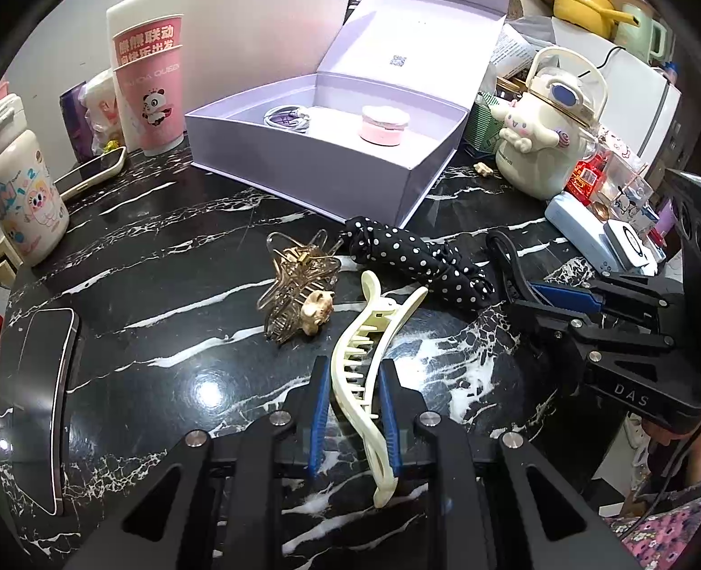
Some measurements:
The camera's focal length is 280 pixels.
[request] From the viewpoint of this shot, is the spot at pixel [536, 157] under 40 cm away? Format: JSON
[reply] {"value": true}
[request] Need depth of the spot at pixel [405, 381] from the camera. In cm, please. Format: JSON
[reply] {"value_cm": 13.0}
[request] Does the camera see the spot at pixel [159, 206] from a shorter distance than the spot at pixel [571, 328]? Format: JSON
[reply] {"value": false}
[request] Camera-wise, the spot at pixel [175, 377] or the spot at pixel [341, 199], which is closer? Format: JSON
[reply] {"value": "spot at pixel [175, 377]"}
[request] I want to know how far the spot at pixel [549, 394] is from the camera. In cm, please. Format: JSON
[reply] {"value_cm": 12.8}
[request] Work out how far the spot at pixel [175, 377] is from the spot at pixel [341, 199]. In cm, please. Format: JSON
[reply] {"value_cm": 15.0}
